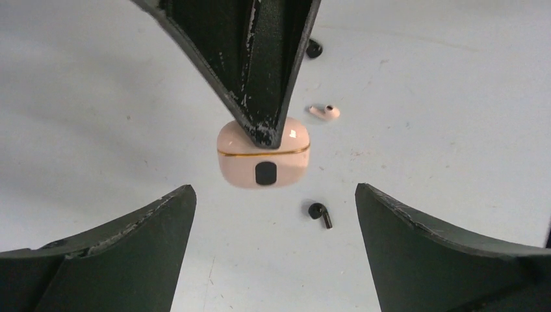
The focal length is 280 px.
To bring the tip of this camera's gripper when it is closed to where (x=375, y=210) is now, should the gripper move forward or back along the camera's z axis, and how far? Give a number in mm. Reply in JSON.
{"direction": "back", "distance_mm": 31}

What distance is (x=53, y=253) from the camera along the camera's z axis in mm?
62

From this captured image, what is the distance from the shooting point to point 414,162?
0.280 metres

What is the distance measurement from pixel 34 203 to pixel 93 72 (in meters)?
0.182

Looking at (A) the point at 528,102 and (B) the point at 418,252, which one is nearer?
(B) the point at 418,252

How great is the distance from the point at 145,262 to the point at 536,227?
1.101 ft

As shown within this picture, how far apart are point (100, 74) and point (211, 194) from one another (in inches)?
8.01

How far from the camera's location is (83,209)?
0.338 meters

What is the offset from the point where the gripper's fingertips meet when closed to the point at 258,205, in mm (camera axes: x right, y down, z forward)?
(-19, 34, 155)

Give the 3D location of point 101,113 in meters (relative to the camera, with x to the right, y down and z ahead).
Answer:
(-0.214, -0.052, 0.337)

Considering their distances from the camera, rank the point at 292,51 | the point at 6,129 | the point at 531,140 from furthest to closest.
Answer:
1. the point at 6,129
2. the point at 531,140
3. the point at 292,51

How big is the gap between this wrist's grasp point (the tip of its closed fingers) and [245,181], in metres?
0.021

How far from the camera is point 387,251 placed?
106 millimetres

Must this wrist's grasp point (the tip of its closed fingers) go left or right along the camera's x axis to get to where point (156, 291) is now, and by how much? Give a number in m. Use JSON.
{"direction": "left", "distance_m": 0.044}

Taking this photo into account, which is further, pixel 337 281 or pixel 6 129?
pixel 6 129

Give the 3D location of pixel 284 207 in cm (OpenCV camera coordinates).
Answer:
(0.7, 5.5, 30.0)

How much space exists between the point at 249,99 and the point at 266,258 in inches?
8.61

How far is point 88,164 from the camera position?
338mm

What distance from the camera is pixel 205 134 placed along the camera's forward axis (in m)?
0.315

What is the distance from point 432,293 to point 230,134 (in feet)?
0.372

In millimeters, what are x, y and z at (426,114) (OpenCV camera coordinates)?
(150, -42, 279)

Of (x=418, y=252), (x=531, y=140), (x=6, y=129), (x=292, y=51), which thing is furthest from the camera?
(x=6, y=129)

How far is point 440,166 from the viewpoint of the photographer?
0.276 meters

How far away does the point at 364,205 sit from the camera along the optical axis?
134mm

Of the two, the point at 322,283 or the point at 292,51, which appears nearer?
the point at 292,51

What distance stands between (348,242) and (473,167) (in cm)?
14.3

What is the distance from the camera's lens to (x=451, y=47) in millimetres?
277
